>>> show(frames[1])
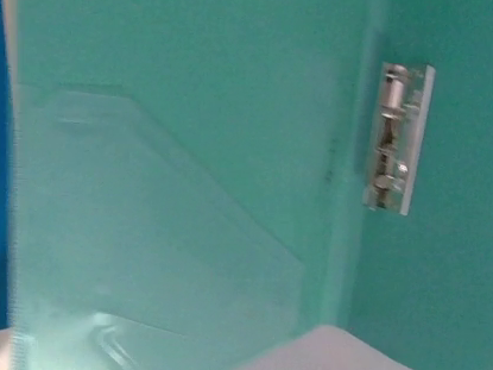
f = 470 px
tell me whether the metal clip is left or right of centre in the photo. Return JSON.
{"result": "right"}

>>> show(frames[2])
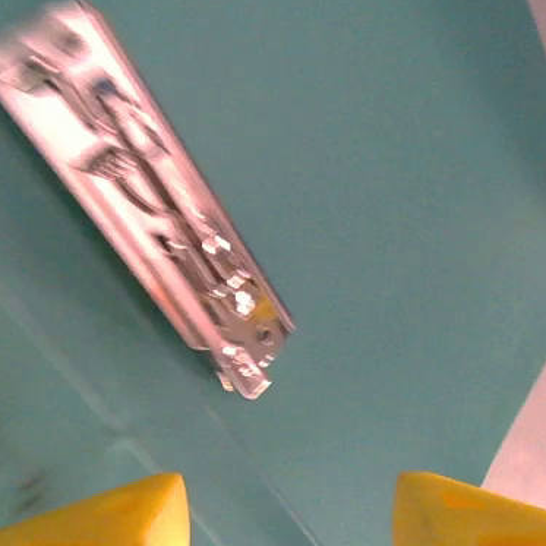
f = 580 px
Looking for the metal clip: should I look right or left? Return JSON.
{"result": "left"}

